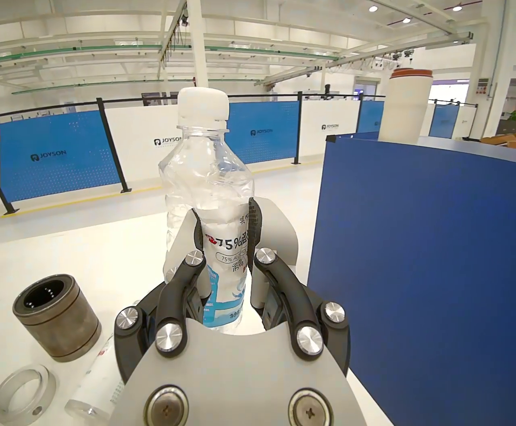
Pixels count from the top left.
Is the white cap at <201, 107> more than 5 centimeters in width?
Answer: Nope.
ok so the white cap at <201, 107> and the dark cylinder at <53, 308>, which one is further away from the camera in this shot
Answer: The dark cylinder.
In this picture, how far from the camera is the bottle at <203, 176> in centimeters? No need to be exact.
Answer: 10 centimeters.
